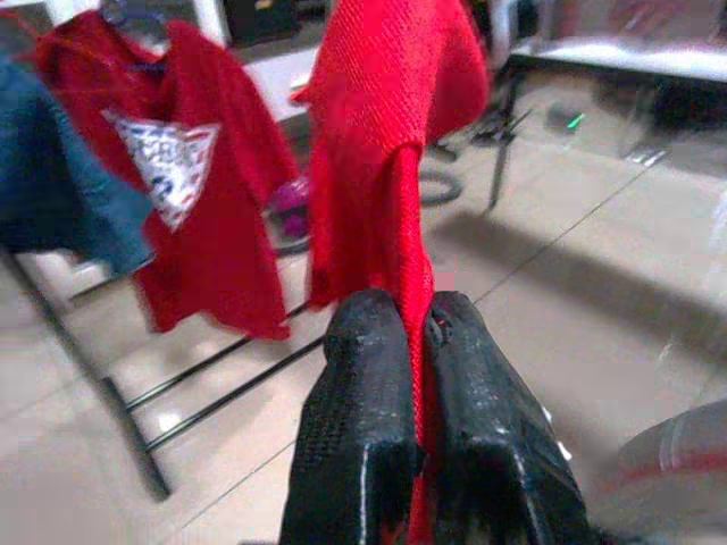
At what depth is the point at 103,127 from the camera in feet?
2.54

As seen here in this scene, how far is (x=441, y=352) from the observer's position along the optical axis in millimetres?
72

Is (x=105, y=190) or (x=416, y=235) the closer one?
(x=416, y=235)

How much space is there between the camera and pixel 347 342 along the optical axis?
0.07 m

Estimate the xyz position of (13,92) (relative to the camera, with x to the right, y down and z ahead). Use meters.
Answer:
(-0.432, -0.218, 0.559)

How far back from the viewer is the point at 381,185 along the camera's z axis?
9.6 centimetres

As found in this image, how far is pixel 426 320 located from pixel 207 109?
78.5 cm

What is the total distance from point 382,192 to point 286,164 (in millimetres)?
752

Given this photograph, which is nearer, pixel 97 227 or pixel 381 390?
pixel 381 390

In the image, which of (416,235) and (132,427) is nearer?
(416,235)

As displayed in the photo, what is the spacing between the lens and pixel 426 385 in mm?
74

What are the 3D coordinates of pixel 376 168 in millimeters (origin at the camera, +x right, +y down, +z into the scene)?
(2, -22, 97)

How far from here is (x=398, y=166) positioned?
0.295ft

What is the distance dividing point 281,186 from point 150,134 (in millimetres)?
234

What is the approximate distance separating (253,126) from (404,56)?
729 millimetres

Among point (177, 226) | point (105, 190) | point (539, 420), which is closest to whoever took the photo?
point (539, 420)

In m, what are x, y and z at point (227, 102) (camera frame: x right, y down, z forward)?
(-0.228, -0.275, 0.747)

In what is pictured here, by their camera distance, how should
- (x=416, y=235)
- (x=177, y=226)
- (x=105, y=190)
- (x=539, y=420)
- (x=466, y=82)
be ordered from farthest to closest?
1. (x=177, y=226)
2. (x=105, y=190)
3. (x=466, y=82)
4. (x=416, y=235)
5. (x=539, y=420)

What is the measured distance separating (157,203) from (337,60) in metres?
0.82

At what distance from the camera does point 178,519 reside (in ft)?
2.88

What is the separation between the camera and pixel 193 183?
0.82m

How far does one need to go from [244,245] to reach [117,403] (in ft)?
1.51

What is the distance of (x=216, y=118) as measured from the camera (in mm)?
767
